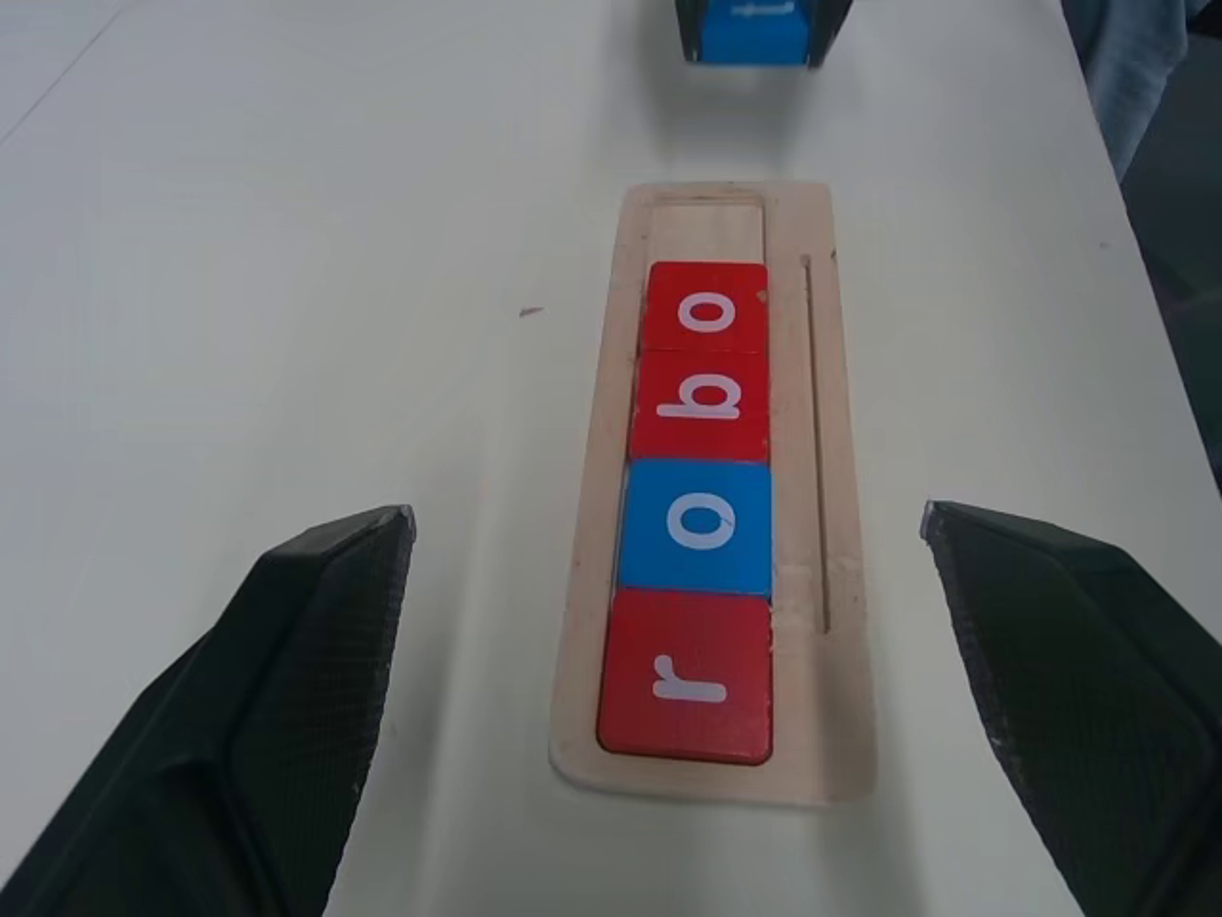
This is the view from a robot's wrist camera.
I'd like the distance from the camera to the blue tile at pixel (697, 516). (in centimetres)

Maybe 15.9 cm.

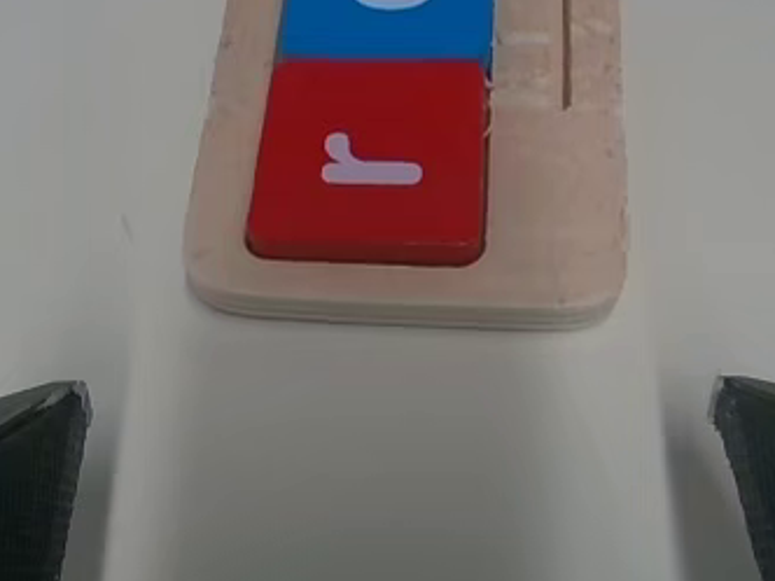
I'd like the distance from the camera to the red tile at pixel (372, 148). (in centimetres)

Maybe 12.7 cm.

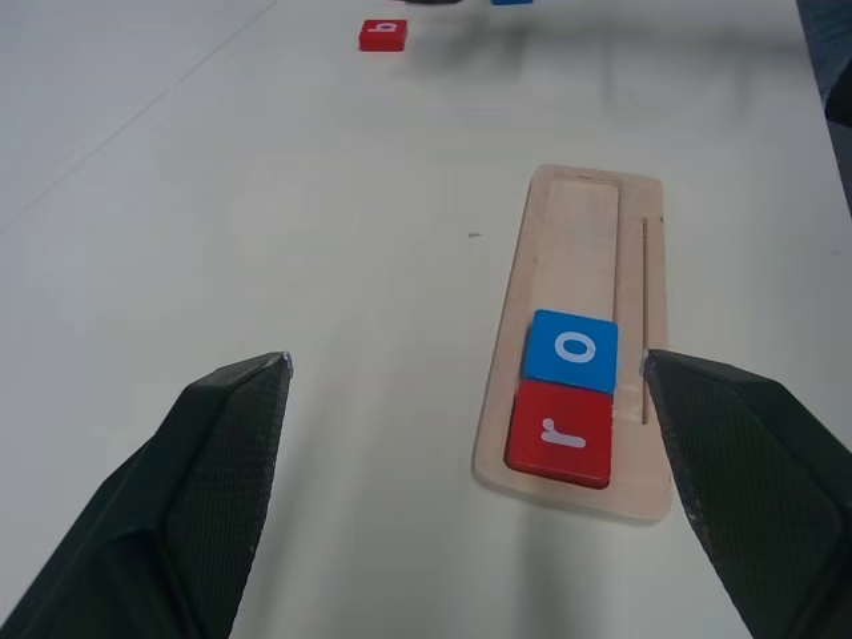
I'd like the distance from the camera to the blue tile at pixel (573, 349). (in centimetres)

Maybe 18.4 cm.

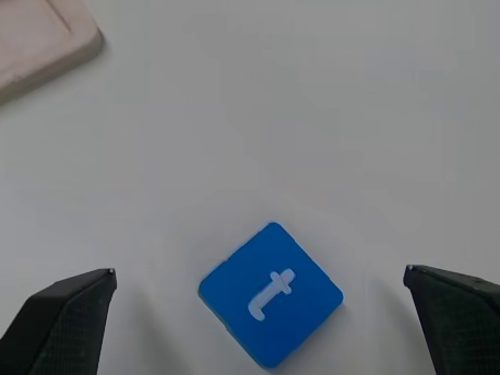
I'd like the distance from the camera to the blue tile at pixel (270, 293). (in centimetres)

Maybe 12.1 cm.

